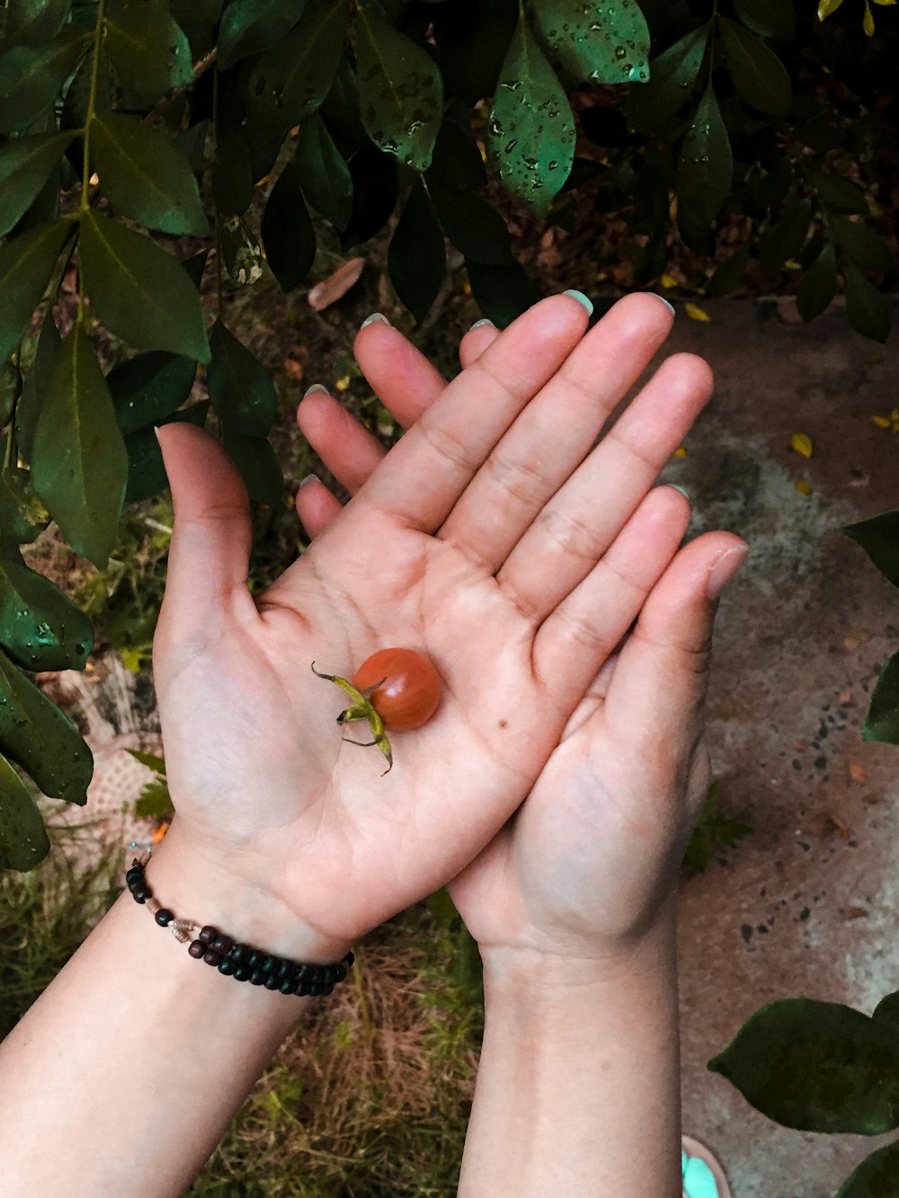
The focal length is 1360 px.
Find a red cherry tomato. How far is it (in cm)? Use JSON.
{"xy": [401, 687], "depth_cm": 31.4}
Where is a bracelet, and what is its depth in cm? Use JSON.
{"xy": [237, 952], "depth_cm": 33.3}
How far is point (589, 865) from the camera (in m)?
0.322
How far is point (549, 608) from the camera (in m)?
0.339
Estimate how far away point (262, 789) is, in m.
0.326
